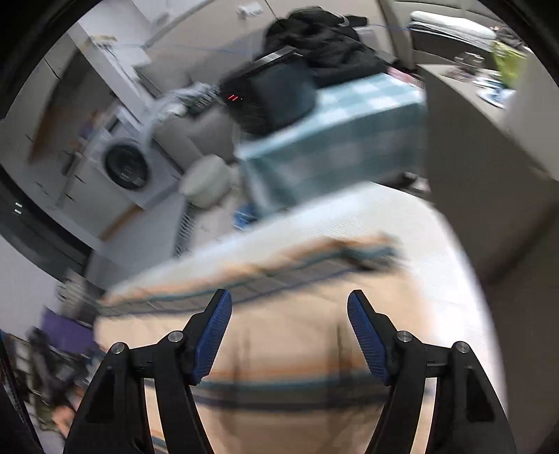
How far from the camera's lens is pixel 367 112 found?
19.00 inches

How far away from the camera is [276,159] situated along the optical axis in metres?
0.571

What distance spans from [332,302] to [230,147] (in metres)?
1.288

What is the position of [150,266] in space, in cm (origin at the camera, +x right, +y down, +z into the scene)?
(-93.4, 19.7, 123.6)

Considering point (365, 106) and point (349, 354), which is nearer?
point (349, 354)

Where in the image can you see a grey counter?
(481,146)

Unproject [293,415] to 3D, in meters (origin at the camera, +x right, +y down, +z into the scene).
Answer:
(0.004, 0.142, 0.127)

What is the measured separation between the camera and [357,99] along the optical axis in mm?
545

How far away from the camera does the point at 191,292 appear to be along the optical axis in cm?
24.2

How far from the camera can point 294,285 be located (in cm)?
19.4

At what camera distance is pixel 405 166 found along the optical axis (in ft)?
2.021

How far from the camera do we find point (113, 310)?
0.299 metres

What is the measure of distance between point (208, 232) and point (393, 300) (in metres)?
1.124

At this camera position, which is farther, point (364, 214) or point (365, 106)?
point (365, 106)

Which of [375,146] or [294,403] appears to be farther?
[375,146]

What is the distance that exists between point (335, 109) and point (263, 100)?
0.215 metres

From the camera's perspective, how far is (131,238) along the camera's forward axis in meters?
1.634

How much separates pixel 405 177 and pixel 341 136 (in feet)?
1.165
